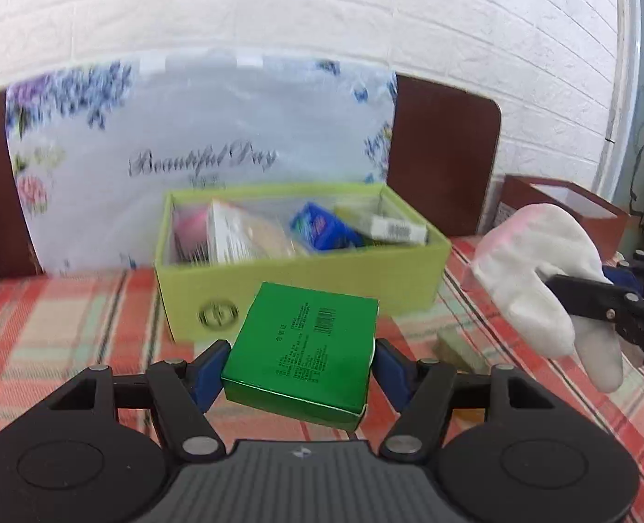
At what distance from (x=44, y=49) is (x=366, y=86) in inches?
15.65

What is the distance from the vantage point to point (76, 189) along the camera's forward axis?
0.319 metres

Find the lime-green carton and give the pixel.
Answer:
(306,281)

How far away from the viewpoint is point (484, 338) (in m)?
0.348

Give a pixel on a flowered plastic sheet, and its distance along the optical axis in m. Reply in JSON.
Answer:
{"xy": [195, 156], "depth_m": 0.357}

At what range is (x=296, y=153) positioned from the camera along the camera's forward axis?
39.7 cm

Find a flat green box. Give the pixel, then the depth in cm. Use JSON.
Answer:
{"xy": [306, 350], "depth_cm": 12.5}

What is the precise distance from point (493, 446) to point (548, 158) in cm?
73.3

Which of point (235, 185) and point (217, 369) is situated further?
point (235, 185)

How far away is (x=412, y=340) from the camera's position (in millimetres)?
336

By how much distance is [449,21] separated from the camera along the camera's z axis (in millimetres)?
383

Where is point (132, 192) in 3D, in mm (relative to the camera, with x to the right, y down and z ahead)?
(-218, -81, 350)

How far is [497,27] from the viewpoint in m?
0.406

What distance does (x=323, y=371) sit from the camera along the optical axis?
118 mm

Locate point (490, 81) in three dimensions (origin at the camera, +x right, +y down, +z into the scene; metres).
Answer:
(0.278, -0.289, 0.454)

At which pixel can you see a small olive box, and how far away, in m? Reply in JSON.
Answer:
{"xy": [460, 350], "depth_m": 0.301}

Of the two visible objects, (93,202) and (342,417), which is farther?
(93,202)

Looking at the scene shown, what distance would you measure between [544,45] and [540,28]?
0.035m

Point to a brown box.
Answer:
(570,207)

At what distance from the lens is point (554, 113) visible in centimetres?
53.2

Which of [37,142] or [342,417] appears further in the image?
[37,142]

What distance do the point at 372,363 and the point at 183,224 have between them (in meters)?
0.325

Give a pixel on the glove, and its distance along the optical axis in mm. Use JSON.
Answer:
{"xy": [533, 267], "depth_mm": 170}
